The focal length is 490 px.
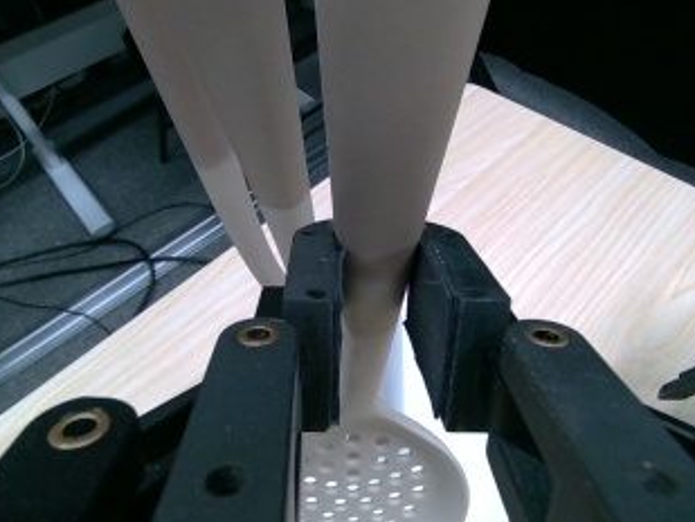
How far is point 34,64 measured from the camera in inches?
53.96

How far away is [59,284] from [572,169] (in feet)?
4.234

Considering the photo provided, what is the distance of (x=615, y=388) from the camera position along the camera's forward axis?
65 millimetres

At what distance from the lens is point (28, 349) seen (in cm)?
119.7

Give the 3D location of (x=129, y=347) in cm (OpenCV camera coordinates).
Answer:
(-20.1, 8.0, 44.6)

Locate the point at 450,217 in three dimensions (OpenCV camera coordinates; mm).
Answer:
(108, -46, 513)

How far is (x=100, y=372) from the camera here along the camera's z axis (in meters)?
0.434

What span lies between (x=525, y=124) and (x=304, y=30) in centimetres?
77.2

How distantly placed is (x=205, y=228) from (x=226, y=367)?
4.525ft

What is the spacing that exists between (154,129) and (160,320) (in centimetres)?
140.3

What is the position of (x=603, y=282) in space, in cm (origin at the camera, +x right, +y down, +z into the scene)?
(23.8, 2.0, 45.4)

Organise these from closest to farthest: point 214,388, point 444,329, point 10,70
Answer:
point 214,388 < point 444,329 < point 10,70

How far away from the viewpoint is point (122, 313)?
4.066ft

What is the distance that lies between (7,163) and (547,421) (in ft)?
6.494

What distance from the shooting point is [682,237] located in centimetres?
47.9

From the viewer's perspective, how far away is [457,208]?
0.519m

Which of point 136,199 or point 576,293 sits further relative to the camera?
point 136,199

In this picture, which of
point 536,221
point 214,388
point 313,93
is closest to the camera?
point 214,388

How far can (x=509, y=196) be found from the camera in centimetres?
52.5

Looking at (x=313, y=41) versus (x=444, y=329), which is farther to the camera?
(x=313, y=41)

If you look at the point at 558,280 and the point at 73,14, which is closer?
the point at 558,280

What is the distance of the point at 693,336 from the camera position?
0.417 m

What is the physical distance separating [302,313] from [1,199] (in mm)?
1817
